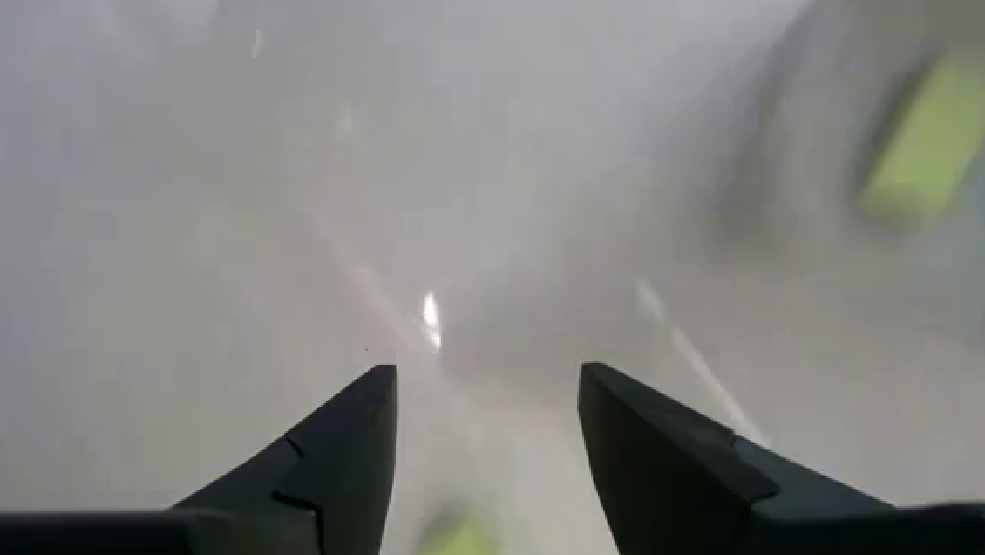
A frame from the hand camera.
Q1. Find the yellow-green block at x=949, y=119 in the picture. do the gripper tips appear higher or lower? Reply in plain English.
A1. In the picture, the gripper tips appear lower than the yellow-green block at x=949, y=119.

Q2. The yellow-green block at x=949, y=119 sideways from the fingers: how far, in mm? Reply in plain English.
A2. Probably 196mm to the right.

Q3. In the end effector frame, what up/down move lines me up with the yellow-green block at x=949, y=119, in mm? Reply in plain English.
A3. 43mm up.

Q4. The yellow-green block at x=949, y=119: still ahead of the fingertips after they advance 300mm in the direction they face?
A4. no

